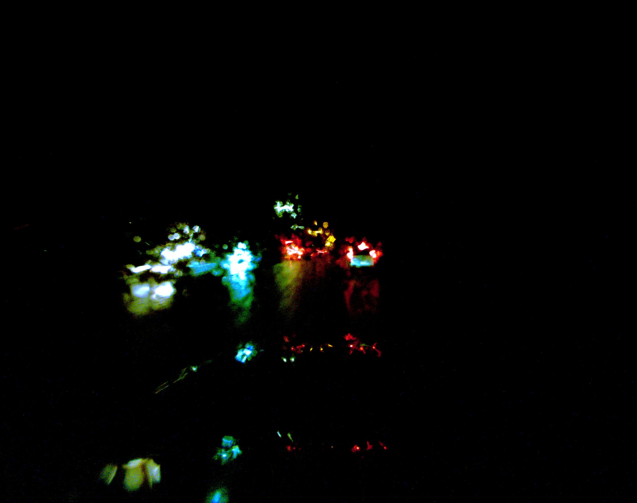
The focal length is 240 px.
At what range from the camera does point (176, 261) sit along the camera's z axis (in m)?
15.0

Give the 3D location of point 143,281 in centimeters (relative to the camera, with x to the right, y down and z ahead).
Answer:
(-1037, 182, 1380)

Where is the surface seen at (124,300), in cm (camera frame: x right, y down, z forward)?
(-630, 158, 756)

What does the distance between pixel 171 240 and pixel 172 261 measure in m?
8.66

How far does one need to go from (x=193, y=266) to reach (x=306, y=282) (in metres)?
9.83

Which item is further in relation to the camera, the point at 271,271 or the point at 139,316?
the point at 271,271

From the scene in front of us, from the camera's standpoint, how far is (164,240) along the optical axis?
21.9m

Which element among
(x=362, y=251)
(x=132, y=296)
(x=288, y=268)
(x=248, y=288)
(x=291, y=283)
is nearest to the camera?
(x=132, y=296)

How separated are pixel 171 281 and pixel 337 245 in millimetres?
10246

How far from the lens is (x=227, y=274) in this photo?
16.0m

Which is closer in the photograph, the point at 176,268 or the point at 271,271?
the point at 176,268

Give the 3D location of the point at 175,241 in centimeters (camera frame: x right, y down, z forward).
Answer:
(-1362, -79, 2202)

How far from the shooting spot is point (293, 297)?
776 centimetres

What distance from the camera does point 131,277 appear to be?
15031mm

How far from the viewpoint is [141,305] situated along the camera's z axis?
7.23m

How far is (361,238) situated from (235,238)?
1212 cm

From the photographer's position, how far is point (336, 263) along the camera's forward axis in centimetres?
1449

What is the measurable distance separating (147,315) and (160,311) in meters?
0.28

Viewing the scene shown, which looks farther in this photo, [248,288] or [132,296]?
[248,288]

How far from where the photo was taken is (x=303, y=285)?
1016 centimetres

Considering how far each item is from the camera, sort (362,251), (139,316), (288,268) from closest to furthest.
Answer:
(139,316) → (362,251) → (288,268)

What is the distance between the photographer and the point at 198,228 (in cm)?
5749

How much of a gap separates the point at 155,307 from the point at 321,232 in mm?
58168
